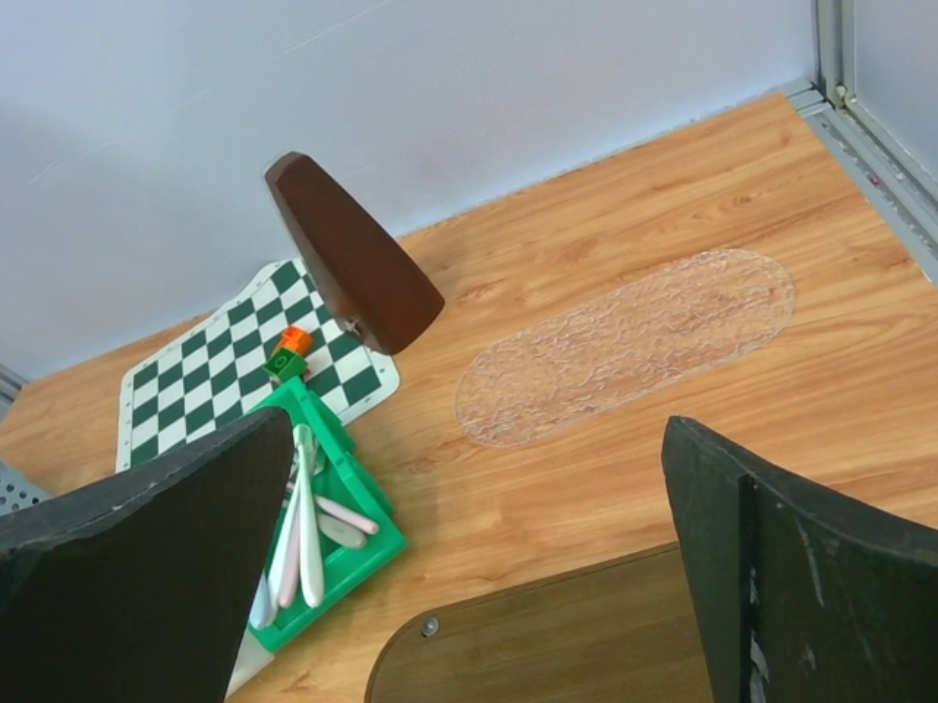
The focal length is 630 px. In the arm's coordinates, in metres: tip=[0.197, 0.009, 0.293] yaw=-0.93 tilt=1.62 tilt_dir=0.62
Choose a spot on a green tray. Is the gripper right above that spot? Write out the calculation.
Green tray: at (387, 545)
Spot straight below the gripper: below the image
Error right in the image ≈ -0.184 m
Error up in the image ≈ 0.111 m
Image right, in the arm's axes = (cos(yaw), sin(yaw)) = (cos(-0.93), sin(-0.93)) = (0.598, -0.802)
Image up, in the arm's axes = (-sin(yaw), cos(yaw)) = (0.802, 0.598)
Move = error right * image right + error up * image up = -0.184 * (0.598, -0.802) + 0.111 * (0.802, 0.598) = (-0.021, 0.214) m
Goal = tip + move = (0.197, 0.009) + (-0.021, 0.214) = (0.176, 0.223) m
Length of the move = sqrt((-0.021)^2 + 0.214^2) = 0.215 m
Lined up (within 0.02 m)? 0.215 >= 0.02, so no
